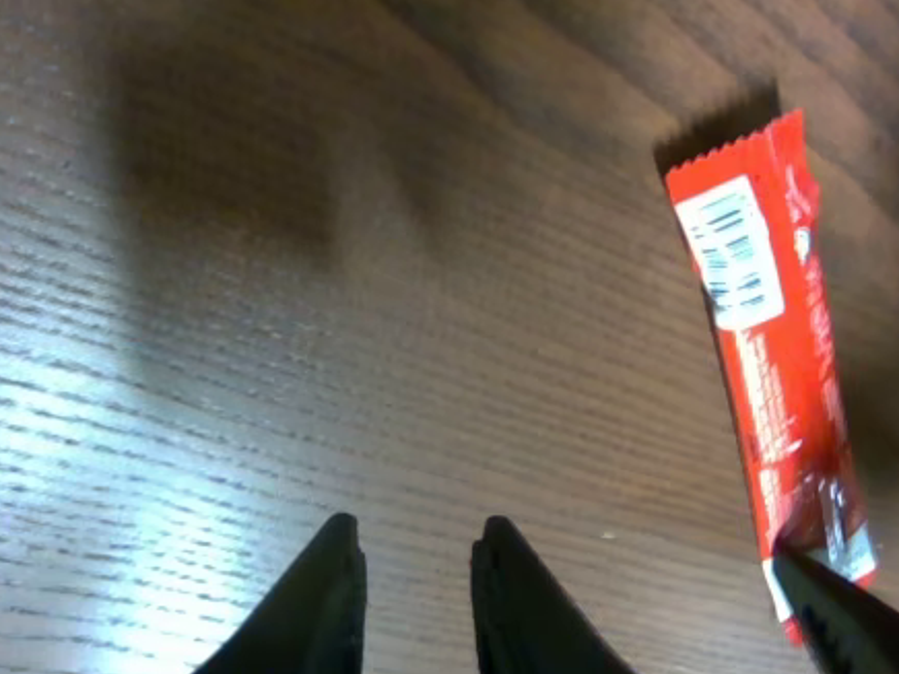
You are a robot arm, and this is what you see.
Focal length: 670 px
| the barcode located at (724, 223) grasp width (cm) | 1.6 |
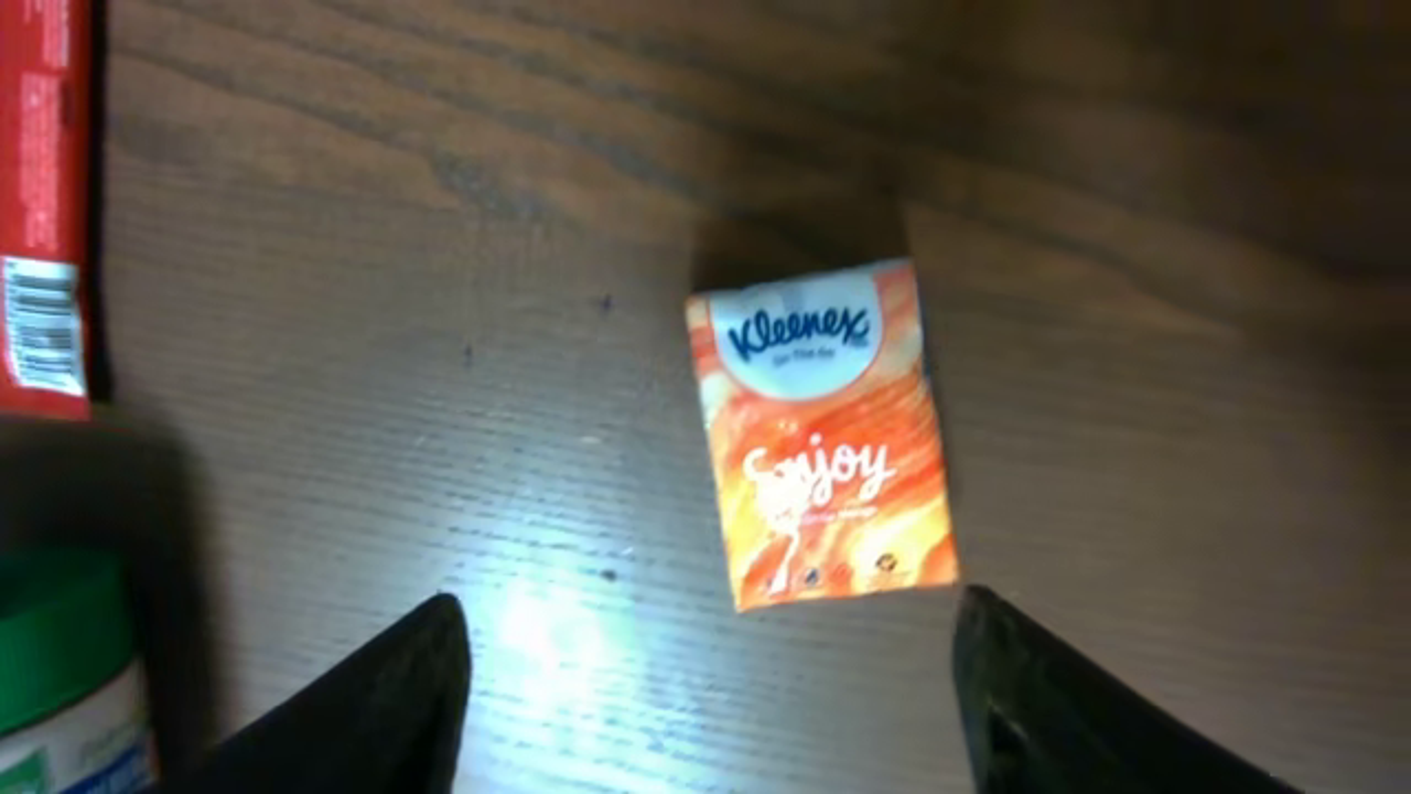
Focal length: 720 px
| the orange packet located at (805, 342) grasp width (cm) | 5.0 |
